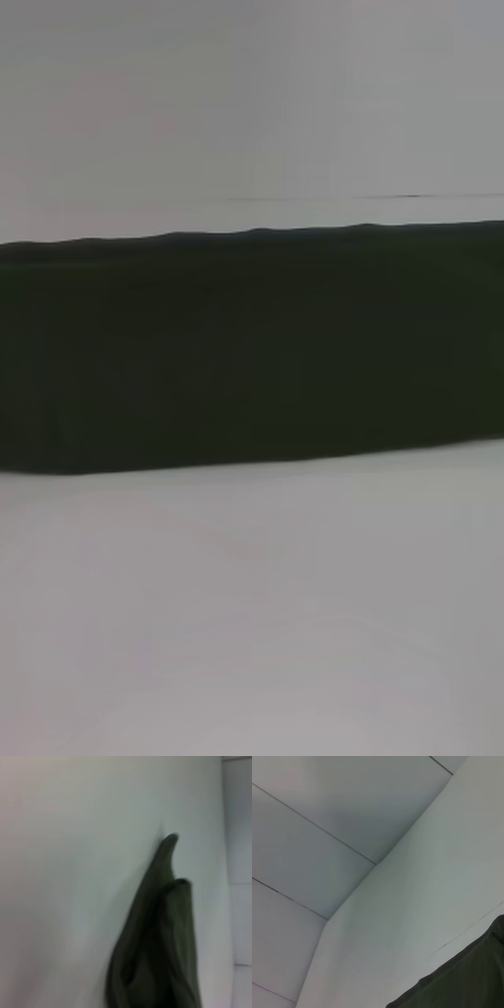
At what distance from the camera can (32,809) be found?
140mm

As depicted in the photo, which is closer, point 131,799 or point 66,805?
point 66,805

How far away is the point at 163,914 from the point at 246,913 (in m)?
0.889

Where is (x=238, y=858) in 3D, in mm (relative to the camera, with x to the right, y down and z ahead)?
(341, -71, 979)

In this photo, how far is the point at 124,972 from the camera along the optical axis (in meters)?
0.228

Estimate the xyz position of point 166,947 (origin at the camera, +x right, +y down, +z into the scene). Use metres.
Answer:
(0.033, 0.053, 0.259)

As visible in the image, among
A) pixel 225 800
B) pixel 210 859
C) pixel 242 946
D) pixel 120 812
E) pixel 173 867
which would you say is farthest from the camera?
pixel 242 946

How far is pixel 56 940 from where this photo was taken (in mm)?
155

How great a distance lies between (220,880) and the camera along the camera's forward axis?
0.851 m

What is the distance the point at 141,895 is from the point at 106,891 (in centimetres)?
6.6

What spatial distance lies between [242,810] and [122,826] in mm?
758

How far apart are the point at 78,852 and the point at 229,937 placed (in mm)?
969

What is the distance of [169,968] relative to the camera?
261mm

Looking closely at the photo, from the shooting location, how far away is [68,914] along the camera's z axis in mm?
166

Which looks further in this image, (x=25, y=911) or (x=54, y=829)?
(x=54, y=829)

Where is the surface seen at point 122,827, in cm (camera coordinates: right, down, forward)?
(-0.3, -4.0, 23.5)

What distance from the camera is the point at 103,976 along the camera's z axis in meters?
0.202

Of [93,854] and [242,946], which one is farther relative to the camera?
[242,946]

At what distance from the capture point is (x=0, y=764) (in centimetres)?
12.3

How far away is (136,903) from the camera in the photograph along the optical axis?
0.847 ft

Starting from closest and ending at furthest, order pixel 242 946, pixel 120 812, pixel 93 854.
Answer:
pixel 93 854
pixel 120 812
pixel 242 946

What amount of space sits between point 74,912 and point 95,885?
0.029 meters

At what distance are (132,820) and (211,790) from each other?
1.644ft
